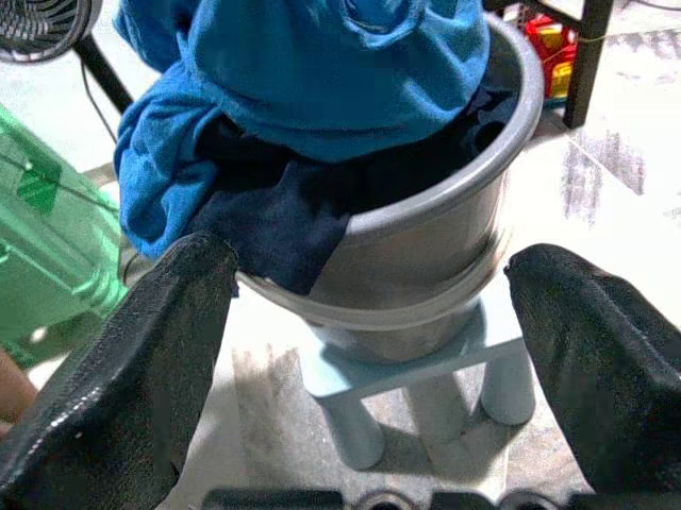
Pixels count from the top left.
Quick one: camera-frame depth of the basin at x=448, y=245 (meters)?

0.315

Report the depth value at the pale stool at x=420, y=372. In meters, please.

0.520

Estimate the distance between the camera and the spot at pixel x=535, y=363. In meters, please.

0.097

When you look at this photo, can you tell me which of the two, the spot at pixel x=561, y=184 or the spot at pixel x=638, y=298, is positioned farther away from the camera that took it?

spot at pixel x=561, y=184

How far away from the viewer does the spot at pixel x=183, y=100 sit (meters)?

0.280

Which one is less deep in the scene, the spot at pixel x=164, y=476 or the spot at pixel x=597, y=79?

spot at pixel x=164, y=476

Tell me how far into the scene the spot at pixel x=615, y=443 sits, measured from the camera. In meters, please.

0.066

